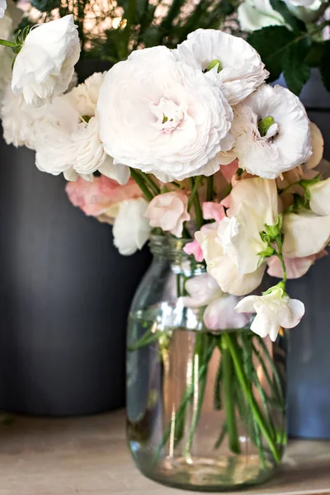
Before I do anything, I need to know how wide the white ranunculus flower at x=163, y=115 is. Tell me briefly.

Approximately 8.6 centimeters.

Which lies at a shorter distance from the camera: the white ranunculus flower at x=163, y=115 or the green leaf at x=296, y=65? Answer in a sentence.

The white ranunculus flower is in front.

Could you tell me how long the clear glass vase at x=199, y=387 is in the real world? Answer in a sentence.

It's 19.1 centimeters long.

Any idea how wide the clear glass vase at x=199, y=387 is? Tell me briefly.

12.1 centimeters, roughly.

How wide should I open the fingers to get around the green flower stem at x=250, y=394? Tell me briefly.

The green flower stem at x=250, y=394: about 0.5 centimeters.

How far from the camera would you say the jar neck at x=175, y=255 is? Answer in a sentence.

The depth is 78.9 centimeters.

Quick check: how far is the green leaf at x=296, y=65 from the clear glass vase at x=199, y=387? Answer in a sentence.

It comes to 24.2 centimeters.

